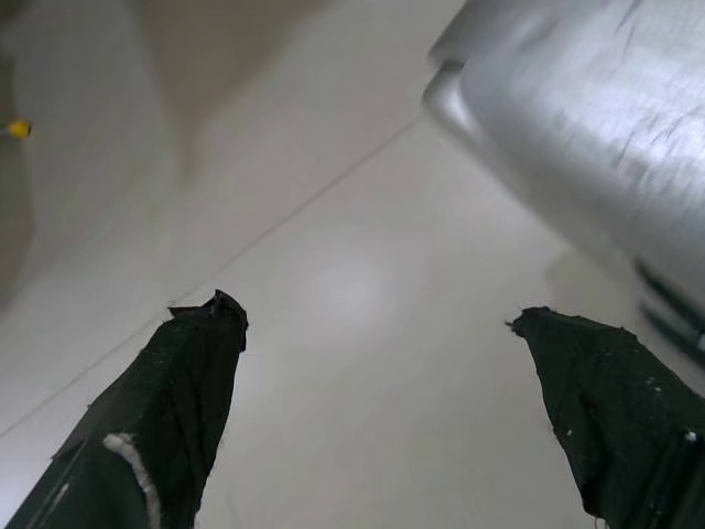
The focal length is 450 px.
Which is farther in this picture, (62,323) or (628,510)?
(62,323)

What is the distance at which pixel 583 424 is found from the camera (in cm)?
7.9

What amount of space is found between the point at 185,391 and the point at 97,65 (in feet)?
3.40

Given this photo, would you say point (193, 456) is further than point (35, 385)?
No

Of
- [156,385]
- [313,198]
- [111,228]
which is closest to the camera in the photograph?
[156,385]

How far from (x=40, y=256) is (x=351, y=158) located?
743 mm

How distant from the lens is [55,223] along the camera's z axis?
891 mm

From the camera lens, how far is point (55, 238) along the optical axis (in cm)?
88.1

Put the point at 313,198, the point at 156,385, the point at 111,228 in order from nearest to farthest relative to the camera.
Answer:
the point at 156,385, the point at 313,198, the point at 111,228

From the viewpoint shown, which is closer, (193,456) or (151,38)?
(193,456)

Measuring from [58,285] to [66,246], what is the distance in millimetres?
78

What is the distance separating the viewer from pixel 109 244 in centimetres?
80.3

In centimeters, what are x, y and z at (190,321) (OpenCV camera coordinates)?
(-3.1, 1.1, 8.3)

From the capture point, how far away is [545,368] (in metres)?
0.09

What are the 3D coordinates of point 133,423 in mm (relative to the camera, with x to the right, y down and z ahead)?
(-31, 22, 60)

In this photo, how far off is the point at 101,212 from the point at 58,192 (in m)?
0.16

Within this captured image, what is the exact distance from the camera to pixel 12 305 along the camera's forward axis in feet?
3.01

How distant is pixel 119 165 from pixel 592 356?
90.6cm

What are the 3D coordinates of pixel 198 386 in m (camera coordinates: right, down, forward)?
(-0.028, 0.022, 0.077)

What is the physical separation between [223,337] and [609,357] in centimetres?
7.1

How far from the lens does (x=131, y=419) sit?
61mm

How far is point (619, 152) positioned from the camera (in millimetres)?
132

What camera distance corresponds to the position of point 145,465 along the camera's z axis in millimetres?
61
